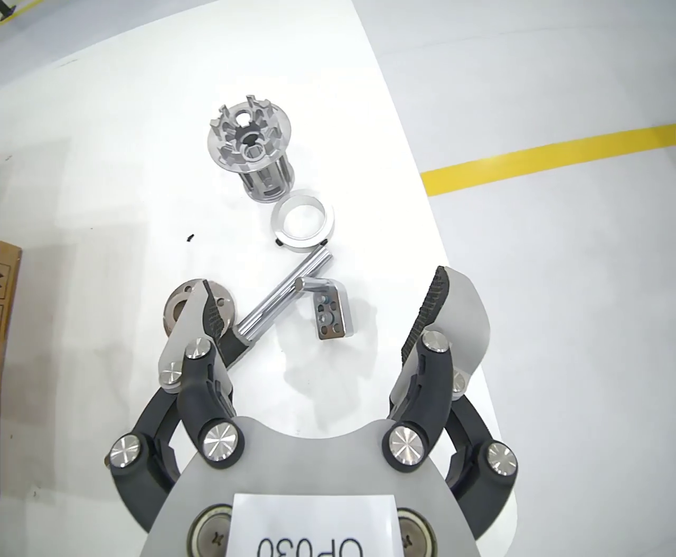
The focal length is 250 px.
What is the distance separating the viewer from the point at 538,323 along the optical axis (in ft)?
2.58

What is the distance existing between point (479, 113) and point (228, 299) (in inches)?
48.52

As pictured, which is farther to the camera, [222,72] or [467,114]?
[467,114]

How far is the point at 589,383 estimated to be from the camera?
0.72 meters

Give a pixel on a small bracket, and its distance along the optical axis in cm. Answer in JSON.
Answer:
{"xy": [330, 306], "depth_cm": 17.6}

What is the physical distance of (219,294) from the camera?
198 mm

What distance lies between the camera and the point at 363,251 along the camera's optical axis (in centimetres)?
20.3

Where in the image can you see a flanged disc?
(176, 309)

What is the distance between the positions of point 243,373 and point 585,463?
109.7 cm

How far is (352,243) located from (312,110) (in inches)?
5.55

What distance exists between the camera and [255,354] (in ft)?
0.62

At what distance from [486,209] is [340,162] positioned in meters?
0.89

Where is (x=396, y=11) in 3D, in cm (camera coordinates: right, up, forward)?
(32.7, 121.6, 111.5)

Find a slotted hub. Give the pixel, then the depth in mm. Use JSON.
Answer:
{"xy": [250, 142], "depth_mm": 179}

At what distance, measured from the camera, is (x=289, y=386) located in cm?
18.2

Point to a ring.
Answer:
(302,218)

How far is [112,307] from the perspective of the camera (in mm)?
206

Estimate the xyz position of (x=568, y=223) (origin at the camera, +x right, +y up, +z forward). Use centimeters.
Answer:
(88.3, 16.4, 86.7)

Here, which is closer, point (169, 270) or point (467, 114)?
point (169, 270)

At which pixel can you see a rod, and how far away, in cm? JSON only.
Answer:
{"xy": [282, 297], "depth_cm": 19.3}

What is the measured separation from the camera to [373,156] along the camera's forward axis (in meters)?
0.22

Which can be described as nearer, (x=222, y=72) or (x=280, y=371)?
(x=280, y=371)
